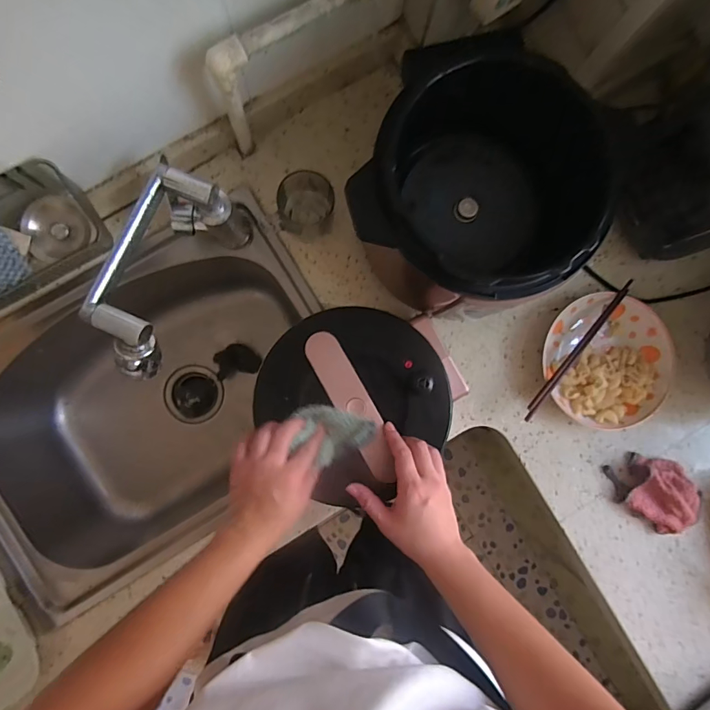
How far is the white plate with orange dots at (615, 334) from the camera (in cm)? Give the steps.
Edge pixels: (605, 292), (605, 430)
Physical span ≈ 20.9 cm
Apparent span = 430 − 292 = 138 px
Focal length ≈ 430 px
Depth = focal length × physical span ÷ apparent span = 430 × 20.9 ÷ 138 = 65.1 cm
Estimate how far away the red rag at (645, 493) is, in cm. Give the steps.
Edge pixels: (606, 464), (691, 526)
Physical span ≈ 15.8 cm
Apparent span = √((691 − 606)² + (526 − 464)²) = 105 px
Depth = focal length × physical span ÷ apparent span = 430 × 15.8 ÷ 105 = 64.7 cm
